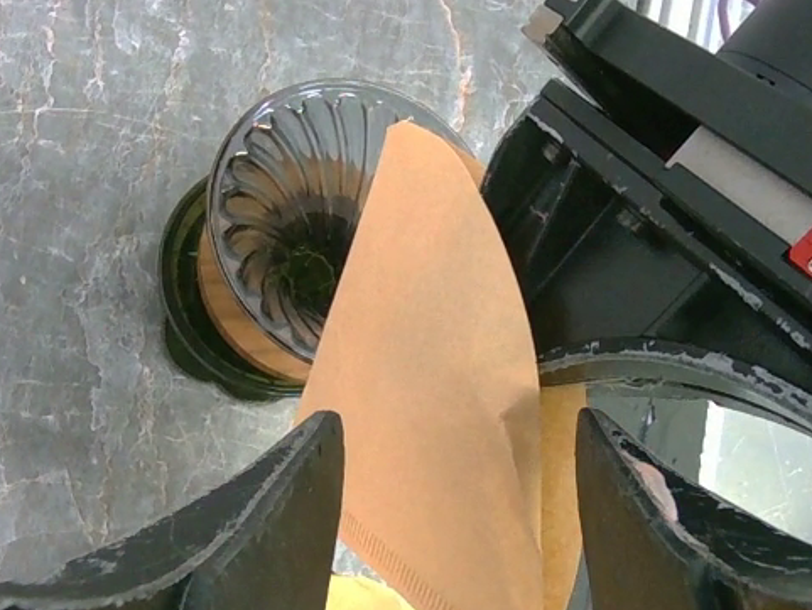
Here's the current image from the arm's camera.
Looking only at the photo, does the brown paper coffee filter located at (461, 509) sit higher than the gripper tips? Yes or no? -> No
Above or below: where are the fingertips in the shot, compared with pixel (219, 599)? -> Above
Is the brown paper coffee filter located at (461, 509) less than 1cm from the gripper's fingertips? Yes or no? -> No
